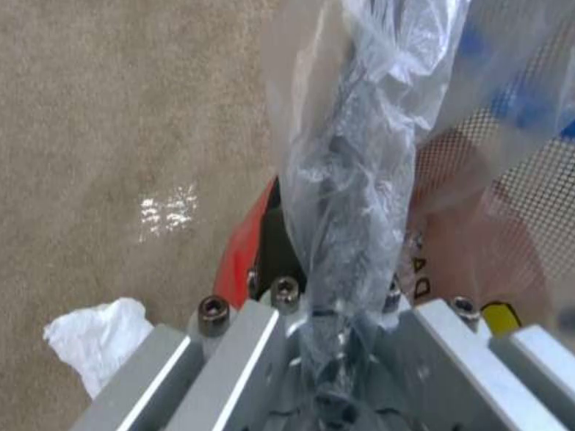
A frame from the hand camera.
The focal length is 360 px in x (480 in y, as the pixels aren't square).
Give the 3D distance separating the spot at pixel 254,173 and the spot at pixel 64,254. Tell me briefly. Best guess: 239 mm.
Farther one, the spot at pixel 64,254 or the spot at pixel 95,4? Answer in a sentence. The spot at pixel 95,4 sits farther back.
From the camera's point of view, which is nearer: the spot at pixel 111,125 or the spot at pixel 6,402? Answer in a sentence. The spot at pixel 6,402 is nearer the lens.
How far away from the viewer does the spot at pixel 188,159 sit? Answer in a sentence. The depth is 468 mm.
